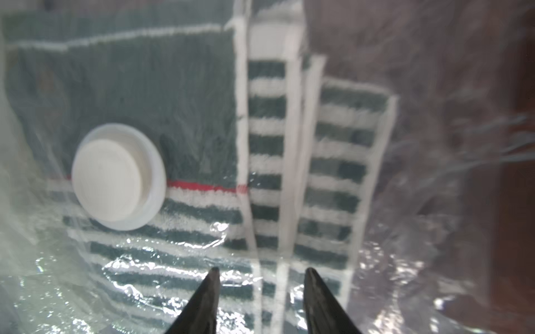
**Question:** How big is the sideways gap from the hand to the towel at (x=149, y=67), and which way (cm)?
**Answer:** left: 5.2

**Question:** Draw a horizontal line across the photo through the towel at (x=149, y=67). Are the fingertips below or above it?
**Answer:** below

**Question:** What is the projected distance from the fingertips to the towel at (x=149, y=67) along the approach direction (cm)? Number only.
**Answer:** 3.2

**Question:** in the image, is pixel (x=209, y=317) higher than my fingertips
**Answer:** no

